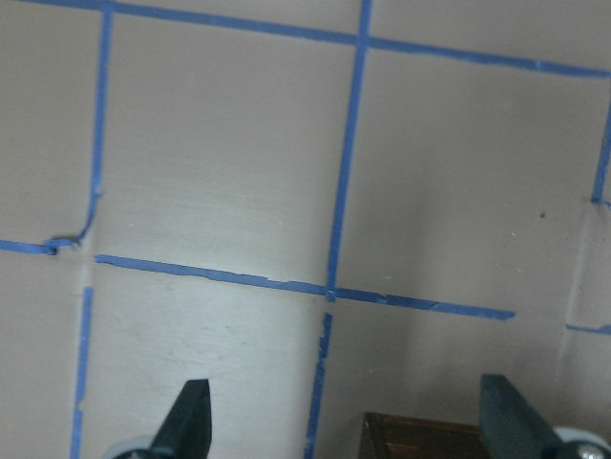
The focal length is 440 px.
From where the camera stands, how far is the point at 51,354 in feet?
1.476

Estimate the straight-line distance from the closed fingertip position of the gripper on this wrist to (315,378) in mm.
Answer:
302

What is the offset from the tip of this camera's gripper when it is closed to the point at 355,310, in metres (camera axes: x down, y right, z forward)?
(0.021, 0.035, 0.281)

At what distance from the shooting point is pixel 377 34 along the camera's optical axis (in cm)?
41.7

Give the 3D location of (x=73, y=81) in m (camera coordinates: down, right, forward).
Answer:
(-0.144, -0.226, 0.426)

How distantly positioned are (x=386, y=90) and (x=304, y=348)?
26.5 cm

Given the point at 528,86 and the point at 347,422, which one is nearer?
the point at 528,86

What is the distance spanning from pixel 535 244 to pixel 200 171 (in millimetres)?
335

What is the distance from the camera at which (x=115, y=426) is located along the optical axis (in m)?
0.456

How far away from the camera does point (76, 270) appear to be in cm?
44.2

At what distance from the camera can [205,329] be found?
0.445 meters

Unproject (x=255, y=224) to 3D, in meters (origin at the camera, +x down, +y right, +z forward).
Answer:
(-0.007, -0.052, 0.436)

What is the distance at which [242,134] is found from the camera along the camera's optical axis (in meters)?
0.428

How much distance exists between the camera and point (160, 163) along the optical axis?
1.417 ft

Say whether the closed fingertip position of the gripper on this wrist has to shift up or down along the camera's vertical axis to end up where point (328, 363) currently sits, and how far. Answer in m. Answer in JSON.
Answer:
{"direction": "down", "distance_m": 0.076}

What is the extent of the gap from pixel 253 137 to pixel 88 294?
22.8 cm

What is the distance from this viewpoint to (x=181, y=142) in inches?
16.92

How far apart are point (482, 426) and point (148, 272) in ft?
1.204

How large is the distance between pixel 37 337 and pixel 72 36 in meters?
0.298

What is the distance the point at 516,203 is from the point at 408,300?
14.2cm

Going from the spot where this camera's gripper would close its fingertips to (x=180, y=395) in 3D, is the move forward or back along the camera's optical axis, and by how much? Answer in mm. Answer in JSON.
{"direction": "back", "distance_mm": 24}

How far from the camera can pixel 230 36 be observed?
420 mm

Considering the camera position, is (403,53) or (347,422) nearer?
(403,53)

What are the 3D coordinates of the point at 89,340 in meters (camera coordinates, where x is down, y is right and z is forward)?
(0.111, -0.222, 0.448)
